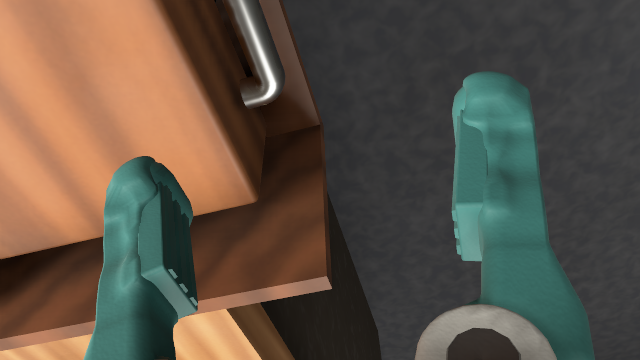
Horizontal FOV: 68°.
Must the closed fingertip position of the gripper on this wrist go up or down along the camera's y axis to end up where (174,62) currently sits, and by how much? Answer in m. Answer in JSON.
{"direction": "up", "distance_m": 0.029}

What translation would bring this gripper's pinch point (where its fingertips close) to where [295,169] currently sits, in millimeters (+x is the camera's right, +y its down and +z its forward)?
(-10, 3, 107)

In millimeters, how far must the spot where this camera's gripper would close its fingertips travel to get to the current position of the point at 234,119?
67

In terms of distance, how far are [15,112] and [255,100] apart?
0.081 metres

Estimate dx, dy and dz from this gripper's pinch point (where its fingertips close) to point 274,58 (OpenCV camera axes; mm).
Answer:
(-15, -37, 53)

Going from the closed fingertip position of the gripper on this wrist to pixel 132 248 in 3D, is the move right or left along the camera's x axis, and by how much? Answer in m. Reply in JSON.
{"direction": "left", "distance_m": 0.037}

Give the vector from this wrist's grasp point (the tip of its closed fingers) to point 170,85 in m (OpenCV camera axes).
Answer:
(-0.046, -0.023, 0.031)

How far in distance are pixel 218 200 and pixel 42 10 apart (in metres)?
0.086

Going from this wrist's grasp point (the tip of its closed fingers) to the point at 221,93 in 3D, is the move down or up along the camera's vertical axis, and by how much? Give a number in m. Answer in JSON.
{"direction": "up", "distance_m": 0.024}

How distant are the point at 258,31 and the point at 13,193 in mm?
113

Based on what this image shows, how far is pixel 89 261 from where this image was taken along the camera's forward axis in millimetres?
221

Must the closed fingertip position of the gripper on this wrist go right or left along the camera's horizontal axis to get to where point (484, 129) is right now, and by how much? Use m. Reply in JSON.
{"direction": "right", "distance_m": 0.036}

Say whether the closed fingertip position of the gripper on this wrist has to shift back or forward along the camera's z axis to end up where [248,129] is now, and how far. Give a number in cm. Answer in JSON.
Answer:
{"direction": "forward", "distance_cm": 7.4}

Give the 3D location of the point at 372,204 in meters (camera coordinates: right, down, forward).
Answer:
(0.153, 0.071, 1.388)

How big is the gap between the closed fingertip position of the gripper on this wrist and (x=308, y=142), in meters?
0.121

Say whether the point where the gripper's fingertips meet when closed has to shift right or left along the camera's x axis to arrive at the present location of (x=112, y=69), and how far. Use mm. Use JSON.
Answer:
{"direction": "left", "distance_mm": 63}

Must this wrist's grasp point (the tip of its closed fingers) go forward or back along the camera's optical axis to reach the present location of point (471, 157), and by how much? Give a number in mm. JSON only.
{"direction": "back", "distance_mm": 30}

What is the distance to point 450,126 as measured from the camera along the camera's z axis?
1.215 m

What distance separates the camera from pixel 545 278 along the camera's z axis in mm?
70

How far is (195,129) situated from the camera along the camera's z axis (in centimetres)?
16.6
